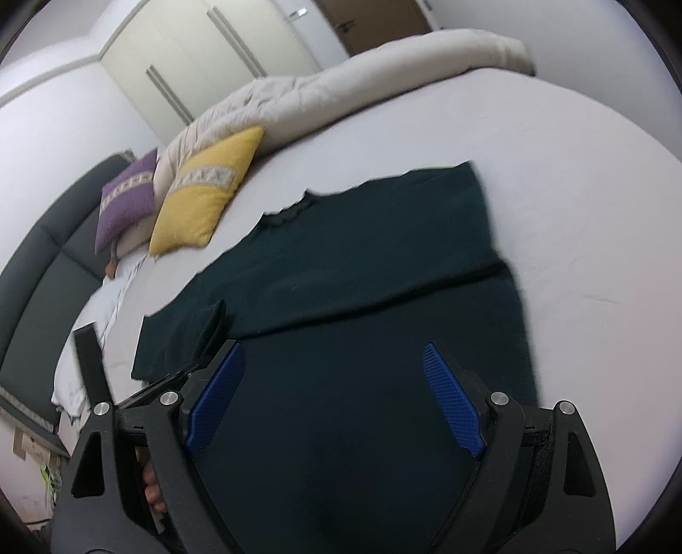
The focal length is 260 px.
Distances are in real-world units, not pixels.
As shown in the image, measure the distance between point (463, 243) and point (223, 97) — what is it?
7.765ft

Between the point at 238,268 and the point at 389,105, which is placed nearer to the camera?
the point at 238,268

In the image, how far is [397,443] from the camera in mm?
128

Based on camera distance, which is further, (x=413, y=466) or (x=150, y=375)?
(x=150, y=375)

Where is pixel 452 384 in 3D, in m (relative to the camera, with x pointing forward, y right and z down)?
(0.081, 0.041, 0.038)

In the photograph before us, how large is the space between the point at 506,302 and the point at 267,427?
195 mm

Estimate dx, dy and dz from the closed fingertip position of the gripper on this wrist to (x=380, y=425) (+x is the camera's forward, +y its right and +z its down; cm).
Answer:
(1.1, 2.6, 5.3)

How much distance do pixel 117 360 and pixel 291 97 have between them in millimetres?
858

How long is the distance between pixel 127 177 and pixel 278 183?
2.911 ft

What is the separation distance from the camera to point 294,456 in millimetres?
151

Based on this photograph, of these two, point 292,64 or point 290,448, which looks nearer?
point 290,448

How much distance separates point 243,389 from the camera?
21.9cm

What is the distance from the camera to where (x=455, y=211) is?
214 mm

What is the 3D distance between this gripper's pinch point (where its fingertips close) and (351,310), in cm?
8.4

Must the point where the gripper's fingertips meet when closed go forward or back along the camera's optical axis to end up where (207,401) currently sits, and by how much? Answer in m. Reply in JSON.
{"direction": "back", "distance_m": 0.057}

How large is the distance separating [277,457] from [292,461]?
0.014 m

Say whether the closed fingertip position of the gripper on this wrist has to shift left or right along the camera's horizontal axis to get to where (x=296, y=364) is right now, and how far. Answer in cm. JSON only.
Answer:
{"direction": "left", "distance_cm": 3.2}

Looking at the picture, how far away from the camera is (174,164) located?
37.42 inches

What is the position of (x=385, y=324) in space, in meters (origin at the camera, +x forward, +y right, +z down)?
(0.187, 0.037, 0.034)

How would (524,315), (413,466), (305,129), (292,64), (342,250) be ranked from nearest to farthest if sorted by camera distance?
(413,466), (524,315), (342,250), (305,129), (292,64)

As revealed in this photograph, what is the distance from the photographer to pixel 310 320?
23.1 centimetres

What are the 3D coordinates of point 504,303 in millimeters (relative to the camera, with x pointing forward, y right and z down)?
(145, 110, 17)

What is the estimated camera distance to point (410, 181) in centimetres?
28.1

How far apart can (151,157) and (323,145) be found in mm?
942

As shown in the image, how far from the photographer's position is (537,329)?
0.426ft

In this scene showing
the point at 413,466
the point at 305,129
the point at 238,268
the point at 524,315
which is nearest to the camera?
the point at 413,466

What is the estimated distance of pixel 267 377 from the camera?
214mm
